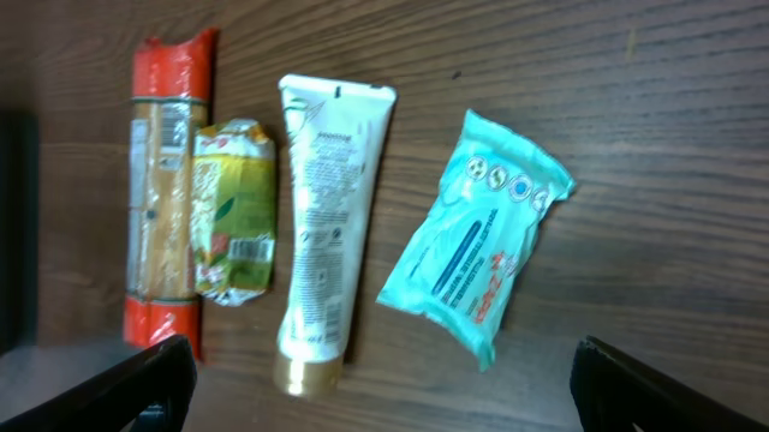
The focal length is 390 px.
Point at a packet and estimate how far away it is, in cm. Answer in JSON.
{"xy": [502, 180], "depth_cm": 21.2}
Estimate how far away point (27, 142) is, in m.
0.510
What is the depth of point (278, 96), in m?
0.321
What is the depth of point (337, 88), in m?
0.260
